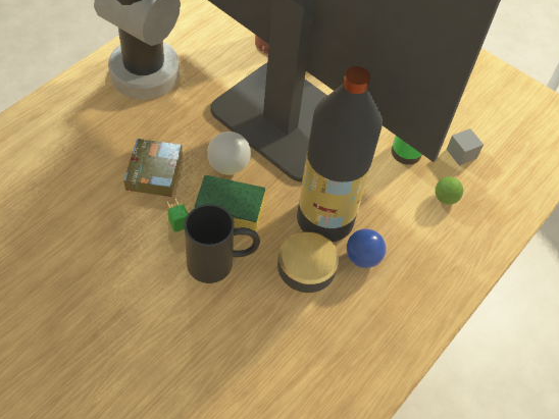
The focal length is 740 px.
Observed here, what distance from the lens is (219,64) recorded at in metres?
1.29

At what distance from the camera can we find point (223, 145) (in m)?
1.11

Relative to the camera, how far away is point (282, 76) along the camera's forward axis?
110.8 cm

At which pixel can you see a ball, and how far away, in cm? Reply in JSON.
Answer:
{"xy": [229, 153], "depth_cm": 110.8}

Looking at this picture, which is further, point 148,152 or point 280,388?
point 148,152

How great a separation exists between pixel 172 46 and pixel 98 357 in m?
0.58

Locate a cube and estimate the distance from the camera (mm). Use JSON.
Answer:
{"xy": [464, 147], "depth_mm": 1177}

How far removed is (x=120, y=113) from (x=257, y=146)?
0.767 feet

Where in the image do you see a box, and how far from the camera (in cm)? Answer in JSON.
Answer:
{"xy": [153, 167], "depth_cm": 112.4}

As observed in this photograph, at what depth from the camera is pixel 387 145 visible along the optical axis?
1.22 meters

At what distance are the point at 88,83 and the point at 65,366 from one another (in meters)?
0.50

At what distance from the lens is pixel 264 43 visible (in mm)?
1283

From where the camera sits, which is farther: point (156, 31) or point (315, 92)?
point (315, 92)

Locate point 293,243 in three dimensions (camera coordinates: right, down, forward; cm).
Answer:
(2.0, 4.8, 106.0)

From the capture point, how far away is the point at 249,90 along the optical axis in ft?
4.09

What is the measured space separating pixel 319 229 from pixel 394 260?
0.394 ft

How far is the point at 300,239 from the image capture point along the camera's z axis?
1.06m

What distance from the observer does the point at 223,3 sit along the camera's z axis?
114.5 cm

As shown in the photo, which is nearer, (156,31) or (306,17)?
(306,17)

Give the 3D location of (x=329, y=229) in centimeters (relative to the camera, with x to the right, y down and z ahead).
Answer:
(7.3, 2.9, 107.6)

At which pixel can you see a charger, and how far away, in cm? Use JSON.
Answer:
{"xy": [176, 216], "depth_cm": 107.3}
